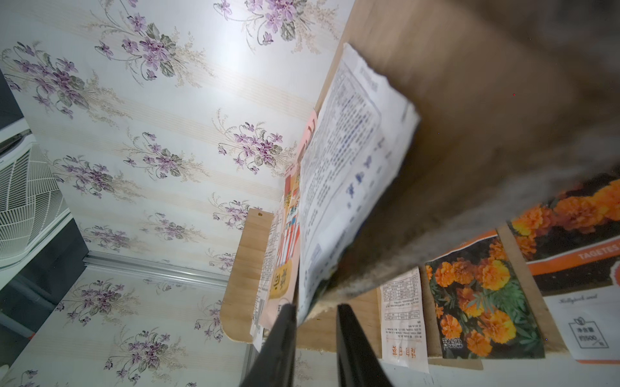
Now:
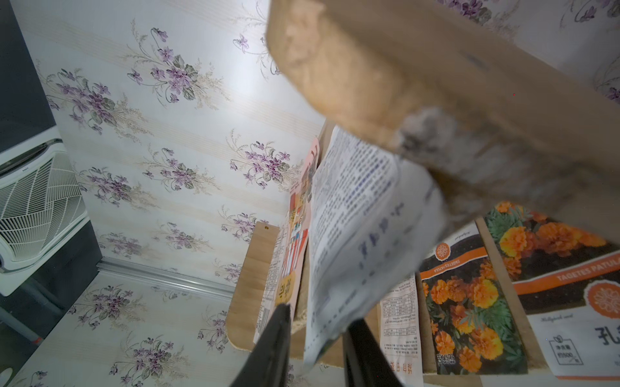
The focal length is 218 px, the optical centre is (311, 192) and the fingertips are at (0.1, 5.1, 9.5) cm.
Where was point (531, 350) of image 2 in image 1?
[548, 333]
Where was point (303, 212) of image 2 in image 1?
[299, 194]
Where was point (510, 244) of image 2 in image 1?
[523, 222]
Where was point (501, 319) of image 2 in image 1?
[514, 301]
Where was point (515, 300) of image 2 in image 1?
[530, 281]
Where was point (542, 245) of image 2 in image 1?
[560, 221]
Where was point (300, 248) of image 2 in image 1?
[297, 234]
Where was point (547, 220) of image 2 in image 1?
[567, 194]
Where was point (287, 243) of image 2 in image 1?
[282, 229]
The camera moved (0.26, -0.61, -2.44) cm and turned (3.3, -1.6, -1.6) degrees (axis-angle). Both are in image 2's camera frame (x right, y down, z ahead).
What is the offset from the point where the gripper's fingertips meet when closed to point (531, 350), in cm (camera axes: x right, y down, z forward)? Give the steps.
Match in image 1: (548, 333)
Lens distortion: small
With the camera's turn undone = (548, 333) rotated by (-3.3, 1.6, 1.6) degrees = (568, 364)
Disparity in x = 568 - 531 = 37 px
Pixels from centre = 568 - 311 = 257 px
Depth = (focal length * move right - pixels from centre * move ahead) / disparity = (218 * 0.26 - 257 * (-2.44)) / 37 = (56.68 - (-627.08)) / 37 = 683.76 / 37 = 18.5 cm
Right of the camera ≈ 18.7 cm
Down from the camera ≈ 12.7 cm
From the fingertips = (right, down, depth) - fingertips = (18.7, 12.7, 18.5) - (0.1, 5.1, 9.5) = (18.6, 7.6, 9.0) cm
If I closed now, would that point be between the fingertips? no
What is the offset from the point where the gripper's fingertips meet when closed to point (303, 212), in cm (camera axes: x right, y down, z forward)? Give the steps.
Match in image 1: (299, 194)
Lens distortion: small
With the camera's turn undone = (299, 194) rotated by (-3.3, 1.6, 1.6) degrees = (305, 206)
Disparity in y = 206 - 212 = -6 px, too small to triangulate
Estimated depth ≈ 22.8 cm
Right of the camera = (x - centre x) * depth / focal length = (303 - 311) * 22.8 / 218 = -0.8 cm
Down from the camera = (y - centre y) * depth / focal length = (212 - 192) * 22.8 / 218 = 2.1 cm
From the fingertips = (right, down, depth) - fingertips = (-0.8, 2.1, 22.8) - (0.1, 5.1, 9.5) = (-0.9, -3.0, 13.3) cm
If I closed now, would that point be between the fingertips? no
